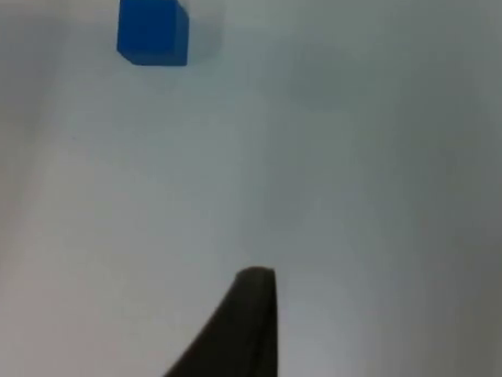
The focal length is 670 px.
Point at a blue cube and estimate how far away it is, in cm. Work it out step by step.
Pixel: (153, 31)
Edges: (118, 29), (189, 32)
Span in the image = sqrt((189 - 118)^2 + (32 - 29)^2) = 71 px
True span ≈ 4.1 cm
Distance from the camera = focal length * true span / span in the image = 670 * 4.1 / 71 = 38.7 cm
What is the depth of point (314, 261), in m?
0.363
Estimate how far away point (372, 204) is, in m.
0.366
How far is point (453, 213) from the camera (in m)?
0.363
